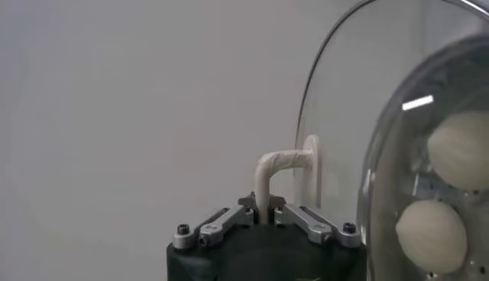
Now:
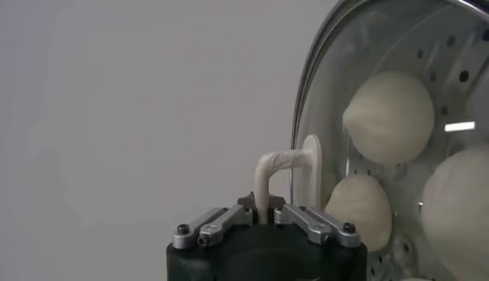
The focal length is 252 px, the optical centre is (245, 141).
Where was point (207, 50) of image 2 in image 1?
[280, 79]
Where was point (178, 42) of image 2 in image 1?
[255, 70]
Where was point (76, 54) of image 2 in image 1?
[172, 71]
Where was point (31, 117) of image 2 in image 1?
[131, 118]
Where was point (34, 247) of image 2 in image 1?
[115, 227]
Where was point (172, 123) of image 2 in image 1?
[242, 138]
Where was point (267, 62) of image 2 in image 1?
[333, 95]
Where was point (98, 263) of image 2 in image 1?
[163, 251]
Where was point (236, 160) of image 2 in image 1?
[296, 179]
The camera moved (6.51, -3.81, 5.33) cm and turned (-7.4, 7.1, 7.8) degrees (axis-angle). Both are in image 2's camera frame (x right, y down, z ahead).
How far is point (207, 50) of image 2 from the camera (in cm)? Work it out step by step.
In image 1: (280, 79)
Lens distortion: small
Corrected for the turn = (280, 79) rotated by (7.4, -7.1, -7.8) degrees = (238, 42)
Parallax in x = 238 - 207 = 31 px
Pixels from centre = 238 - 245 = -7 px
Depth = (focal length × move right - pixels from centre × move ahead) / parallax = (252 × 6.51 - (-7) × 5.33) / 31 = (1640.52 - (-37.31)) / 31 = 1677.83 / 31 = 54.1 cm
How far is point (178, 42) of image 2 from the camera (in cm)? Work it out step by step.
In image 1: (255, 70)
Lens distortion: small
Corrected for the turn = (255, 70) rotated by (7.4, -7.1, -7.8) degrees = (211, 34)
Parallax in x = 211 - 178 = 33 px
Pixels from centre = 211 - 245 = -34 px
Depth = (focal length × move right - pixels from centre × move ahead) / parallax = (252 × 6.51 - (-34) × 5.33) / 33 = (1640.52 - (-181.22)) / 33 = 1821.74 / 33 = 55.2 cm
